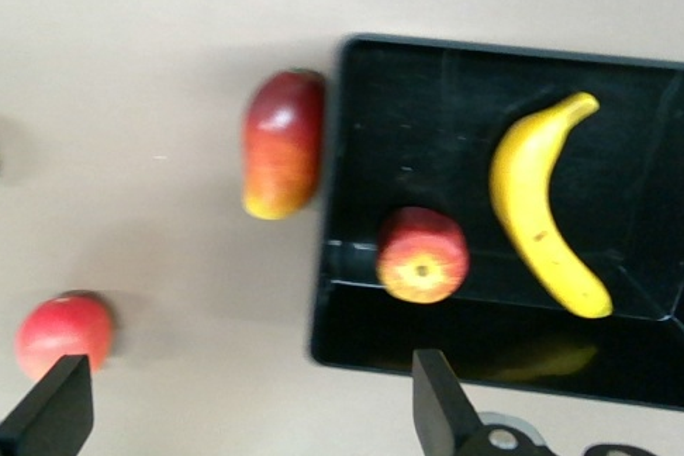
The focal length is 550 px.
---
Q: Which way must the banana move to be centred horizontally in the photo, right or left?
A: Left.
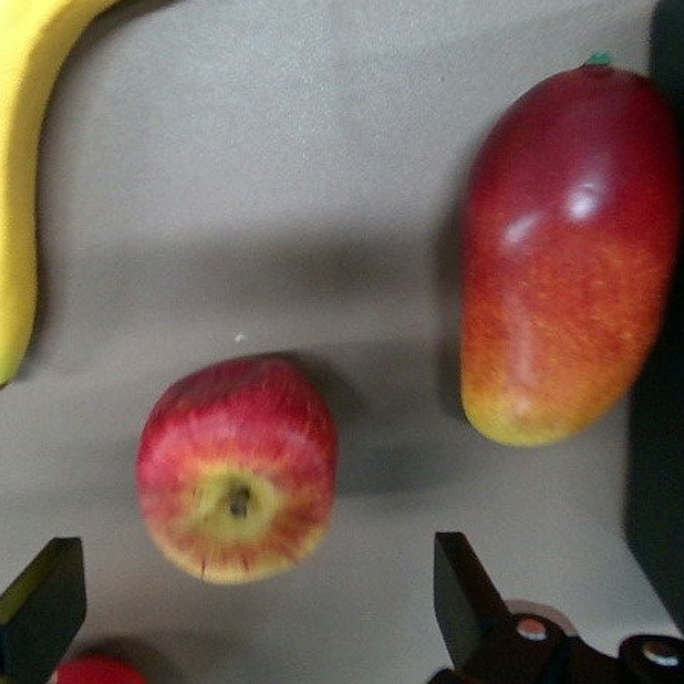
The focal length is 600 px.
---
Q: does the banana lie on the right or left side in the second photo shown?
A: Left.
